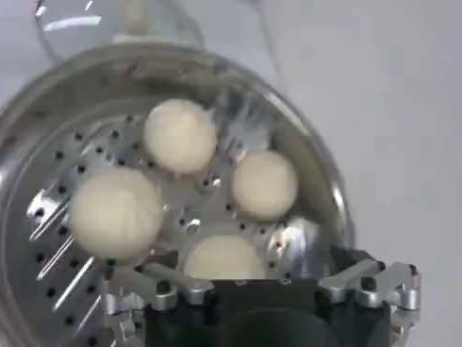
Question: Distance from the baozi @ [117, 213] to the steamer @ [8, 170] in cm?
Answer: 9.0 centimeters

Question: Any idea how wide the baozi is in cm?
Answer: 7.1 centimeters

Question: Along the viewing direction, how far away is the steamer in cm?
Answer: 23.7 centimeters

